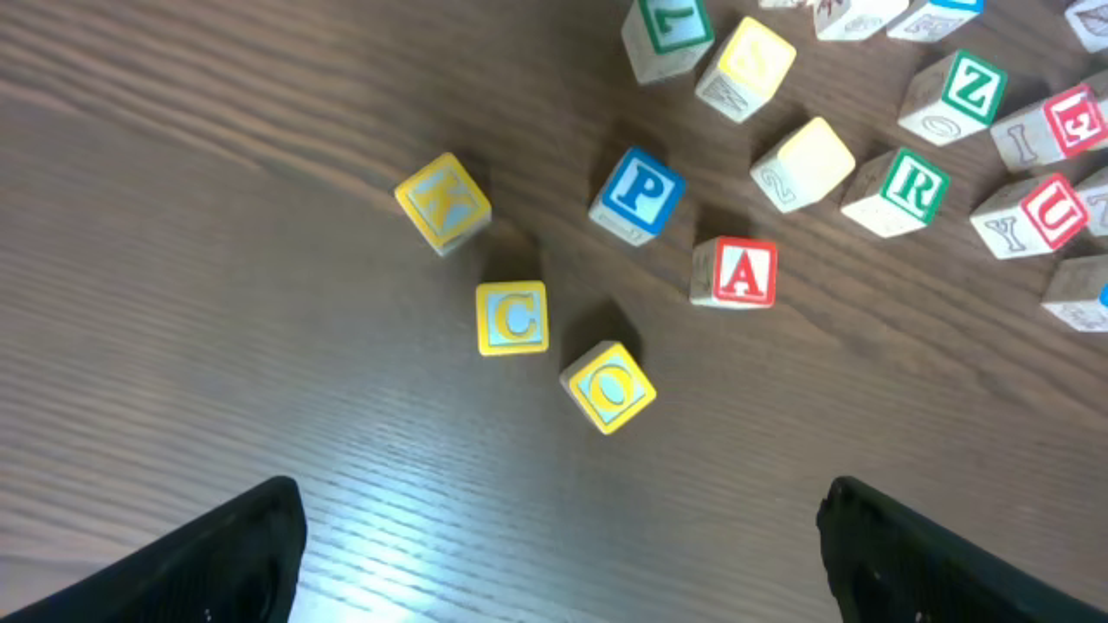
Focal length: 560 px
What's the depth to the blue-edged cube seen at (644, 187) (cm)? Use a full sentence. The blue-edged cube seen at (644, 187) has a depth from the camera of 24.8 cm.
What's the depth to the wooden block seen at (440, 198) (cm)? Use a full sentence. The wooden block seen at (440, 198) has a depth from the camera of 23.6 cm.
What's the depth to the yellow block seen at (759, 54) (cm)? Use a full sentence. The yellow block seen at (759, 54) has a depth from the camera of 25.7 cm.
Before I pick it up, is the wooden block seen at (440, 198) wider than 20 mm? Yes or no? yes
